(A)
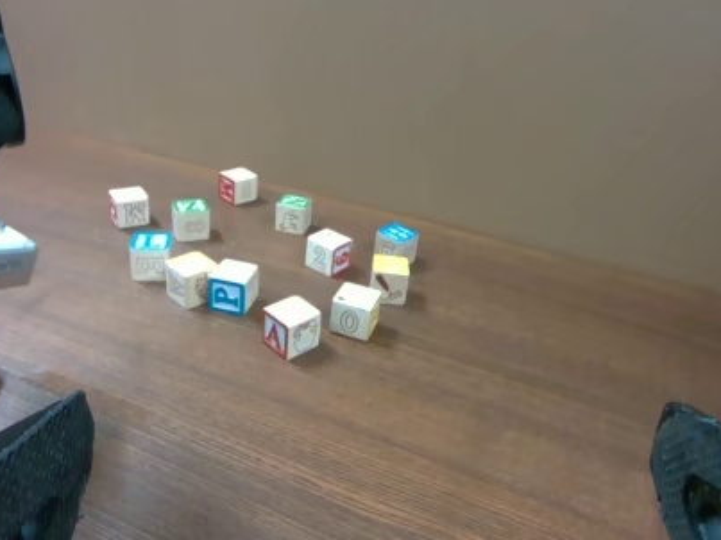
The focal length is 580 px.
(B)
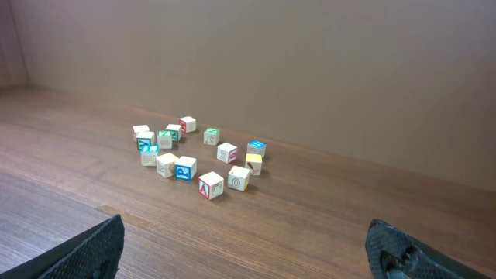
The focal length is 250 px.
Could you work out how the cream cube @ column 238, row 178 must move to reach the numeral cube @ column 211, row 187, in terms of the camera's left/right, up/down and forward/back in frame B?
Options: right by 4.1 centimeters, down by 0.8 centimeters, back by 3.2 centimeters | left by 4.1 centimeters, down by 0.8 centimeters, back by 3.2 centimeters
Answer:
left by 4.1 centimeters, down by 0.8 centimeters, back by 3.2 centimeters
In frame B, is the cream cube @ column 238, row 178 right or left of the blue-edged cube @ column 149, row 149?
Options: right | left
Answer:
right
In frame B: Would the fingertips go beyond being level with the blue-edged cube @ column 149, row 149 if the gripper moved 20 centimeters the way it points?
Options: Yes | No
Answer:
No
